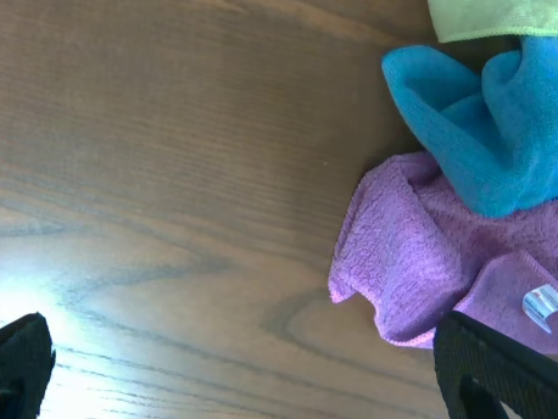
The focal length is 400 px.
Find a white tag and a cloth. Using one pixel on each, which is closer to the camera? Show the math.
White tag: pixel (545, 302), depth ≈ 27.7 cm
Cloth: pixel (523, 130), depth ≈ 23.2 cm
Compare the depths: 23.2 < 27.7
Closer to the camera: cloth
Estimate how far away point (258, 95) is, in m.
0.286
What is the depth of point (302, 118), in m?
0.288
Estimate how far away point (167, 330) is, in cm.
27.1
